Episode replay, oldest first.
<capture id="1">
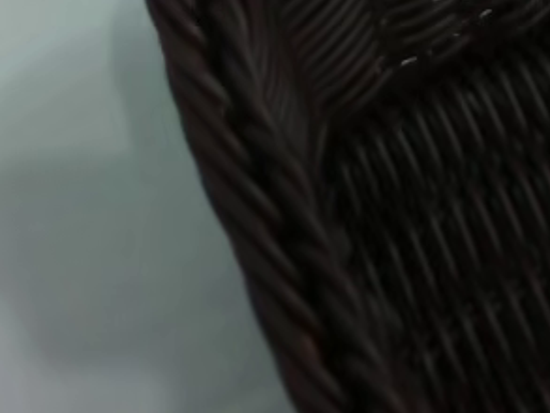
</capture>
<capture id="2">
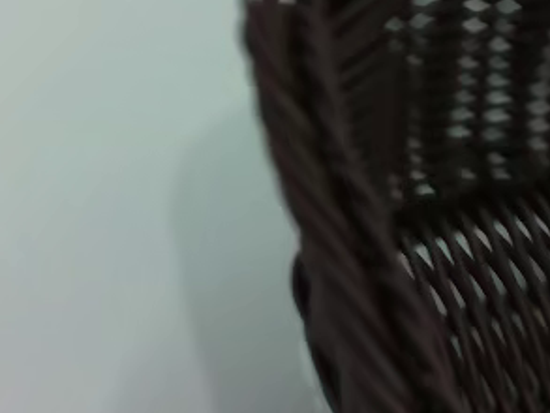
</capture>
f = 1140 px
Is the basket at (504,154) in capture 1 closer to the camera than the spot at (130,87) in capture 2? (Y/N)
Y
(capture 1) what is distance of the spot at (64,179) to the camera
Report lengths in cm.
approx. 37.3 cm
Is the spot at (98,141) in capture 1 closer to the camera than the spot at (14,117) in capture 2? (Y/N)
Y
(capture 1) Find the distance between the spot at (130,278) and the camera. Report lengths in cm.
approx. 36.3 cm
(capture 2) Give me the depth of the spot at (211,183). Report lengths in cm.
approx. 41.0 cm
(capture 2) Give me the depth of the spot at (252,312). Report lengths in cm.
approx. 38.8 cm
